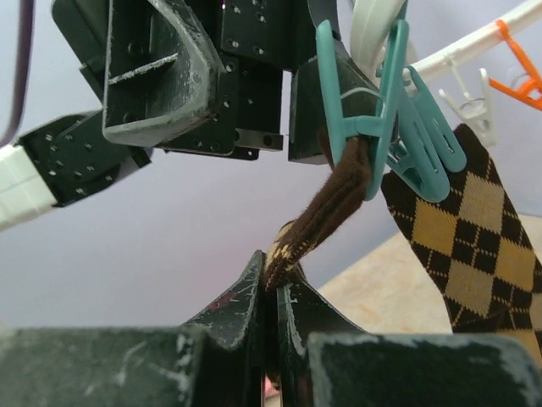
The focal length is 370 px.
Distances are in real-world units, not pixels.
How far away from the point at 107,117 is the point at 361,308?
575 millimetres

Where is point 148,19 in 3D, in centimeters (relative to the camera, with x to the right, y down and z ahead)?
(-5.2, -7.8, 15.8)

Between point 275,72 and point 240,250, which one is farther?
point 240,250

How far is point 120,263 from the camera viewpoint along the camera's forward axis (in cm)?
69.9

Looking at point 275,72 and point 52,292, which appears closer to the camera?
point 275,72

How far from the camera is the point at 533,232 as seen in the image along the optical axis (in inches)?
22.74

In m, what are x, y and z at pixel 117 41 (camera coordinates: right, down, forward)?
(-0.064, -0.067, 0.154)

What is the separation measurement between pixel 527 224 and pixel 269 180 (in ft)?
1.545

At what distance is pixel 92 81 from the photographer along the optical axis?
0.820 feet

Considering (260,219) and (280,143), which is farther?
(260,219)

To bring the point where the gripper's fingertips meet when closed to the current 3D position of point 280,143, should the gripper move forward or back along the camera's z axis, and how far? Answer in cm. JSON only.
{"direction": "forward", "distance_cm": 5.9}

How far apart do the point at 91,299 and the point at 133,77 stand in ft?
2.148

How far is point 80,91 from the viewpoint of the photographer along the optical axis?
630 mm

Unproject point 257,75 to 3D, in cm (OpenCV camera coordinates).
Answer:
(-0.7, -7.1, 20.4)

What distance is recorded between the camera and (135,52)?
0.157 m

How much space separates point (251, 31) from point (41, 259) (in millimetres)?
647

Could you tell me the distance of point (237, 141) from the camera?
195mm

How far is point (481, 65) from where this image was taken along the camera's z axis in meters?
0.578

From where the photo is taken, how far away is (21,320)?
2.196ft

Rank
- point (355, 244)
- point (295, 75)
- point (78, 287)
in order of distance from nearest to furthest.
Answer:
point (295, 75)
point (78, 287)
point (355, 244)

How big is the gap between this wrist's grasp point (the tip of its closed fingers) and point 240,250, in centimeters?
61.6

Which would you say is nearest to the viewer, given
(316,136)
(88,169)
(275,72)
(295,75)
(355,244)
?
(316,136)

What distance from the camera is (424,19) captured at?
2.066 ft

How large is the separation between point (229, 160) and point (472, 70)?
0.458 m

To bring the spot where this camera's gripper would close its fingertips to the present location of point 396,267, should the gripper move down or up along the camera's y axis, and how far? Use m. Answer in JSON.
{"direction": "down", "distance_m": 0.100}

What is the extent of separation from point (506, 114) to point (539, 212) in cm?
18.5

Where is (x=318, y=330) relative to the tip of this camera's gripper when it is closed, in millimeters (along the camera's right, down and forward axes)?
(8, 4, -75)
